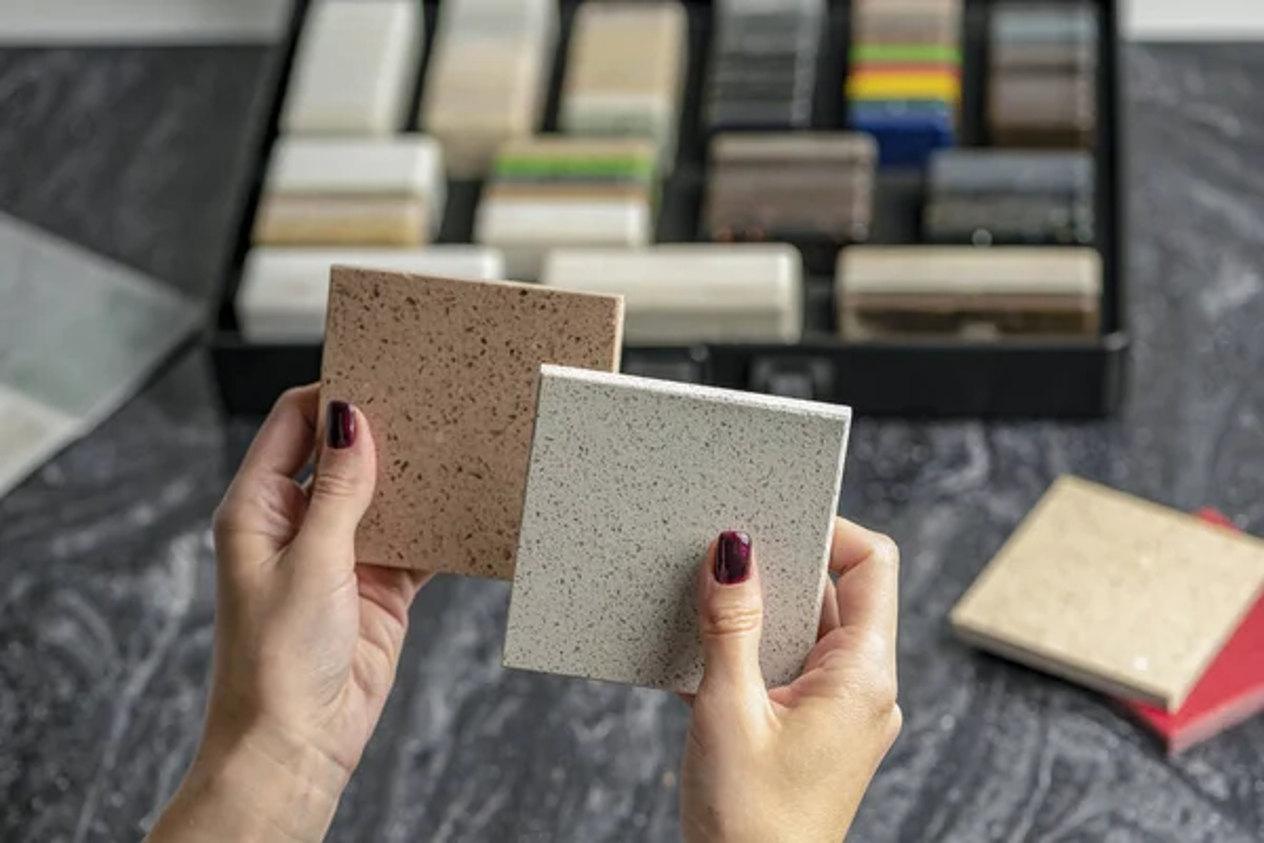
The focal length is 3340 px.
Could you tell me whether the acrylic stone sample at (662, 523) would fit into a gap 2.3 inches wide? Return a boolean.
false
From end to end, how long is the stack of material sample at (306, 283)? In inches, please. Number only.
4
Figure out whether the stack of material sample at (306, 283) or the acrylic stone sample at (662, 523) is nearer the camera.
acrylic stone sample
